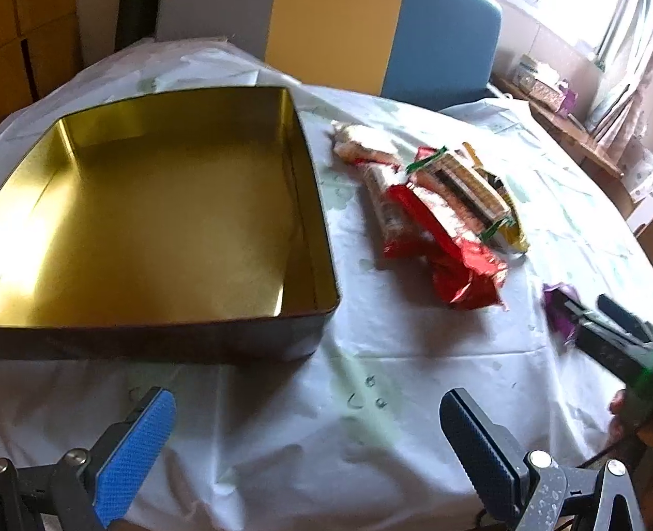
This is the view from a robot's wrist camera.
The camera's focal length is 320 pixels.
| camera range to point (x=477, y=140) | 47 cm |
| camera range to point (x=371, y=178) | 28 cm |
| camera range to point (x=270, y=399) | 16 cm |
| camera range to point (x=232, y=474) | 13 cm |
